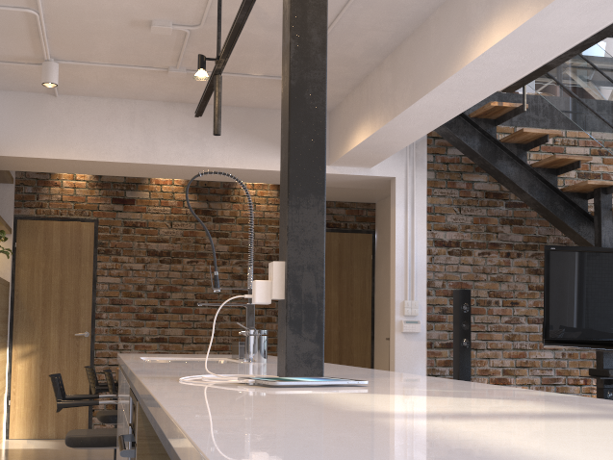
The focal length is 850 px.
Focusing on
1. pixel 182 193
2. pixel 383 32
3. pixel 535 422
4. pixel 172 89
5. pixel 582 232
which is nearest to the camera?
pixel 535 422

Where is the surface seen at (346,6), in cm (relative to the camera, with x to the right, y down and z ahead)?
(22, -124, 483)

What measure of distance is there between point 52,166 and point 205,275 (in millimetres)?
2177

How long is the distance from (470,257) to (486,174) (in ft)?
2.41

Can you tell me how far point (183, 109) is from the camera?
22.5ft

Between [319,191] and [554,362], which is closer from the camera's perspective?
[319,191]

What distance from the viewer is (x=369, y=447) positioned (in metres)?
0.82

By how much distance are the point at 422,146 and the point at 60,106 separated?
9.83ft

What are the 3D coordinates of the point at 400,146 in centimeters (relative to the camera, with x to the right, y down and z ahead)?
(69, -61, 637)

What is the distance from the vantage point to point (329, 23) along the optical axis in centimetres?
514

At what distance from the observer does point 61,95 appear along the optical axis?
665 cm

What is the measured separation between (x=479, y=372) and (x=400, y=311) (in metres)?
0.86

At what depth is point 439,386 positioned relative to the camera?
1905 mm

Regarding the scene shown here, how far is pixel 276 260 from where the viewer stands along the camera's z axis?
28.5ft

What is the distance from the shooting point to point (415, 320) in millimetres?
7083

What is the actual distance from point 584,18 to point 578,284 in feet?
9.95

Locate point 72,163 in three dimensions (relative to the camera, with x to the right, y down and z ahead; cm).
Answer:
(-186, -53, 674)

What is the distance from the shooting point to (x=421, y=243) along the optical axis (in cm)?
721

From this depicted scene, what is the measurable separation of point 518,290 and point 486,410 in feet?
20.6

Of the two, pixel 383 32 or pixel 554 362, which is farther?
pixel 554 362

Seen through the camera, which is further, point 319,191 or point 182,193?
point 182,193

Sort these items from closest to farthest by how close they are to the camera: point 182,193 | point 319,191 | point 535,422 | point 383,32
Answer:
1. point 535,422
2. point 319,191
3. point 383,32
4. point 182,193

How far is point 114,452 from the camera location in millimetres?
6402
